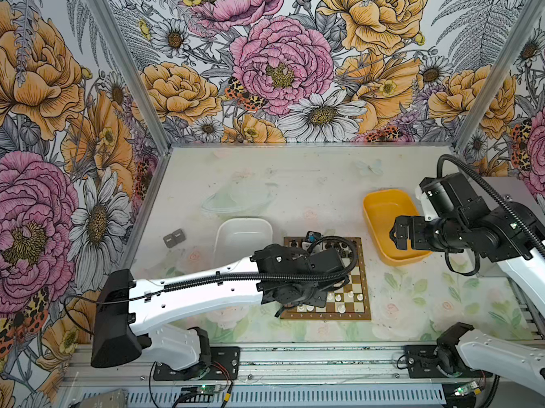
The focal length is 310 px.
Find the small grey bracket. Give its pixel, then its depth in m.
(178, 236), 0.960 m
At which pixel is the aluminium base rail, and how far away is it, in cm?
(261, 364), 76.6 cm
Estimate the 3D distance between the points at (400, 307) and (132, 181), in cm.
93.3
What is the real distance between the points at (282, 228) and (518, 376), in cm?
66.9
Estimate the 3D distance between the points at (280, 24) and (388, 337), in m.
0.928
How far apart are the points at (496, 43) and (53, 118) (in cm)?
125.0
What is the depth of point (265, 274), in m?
0.473
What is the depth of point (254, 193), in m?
1.100
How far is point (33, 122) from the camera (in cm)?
65.7
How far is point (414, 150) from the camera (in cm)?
125.7
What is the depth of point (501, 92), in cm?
103.8
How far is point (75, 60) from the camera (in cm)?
78.8
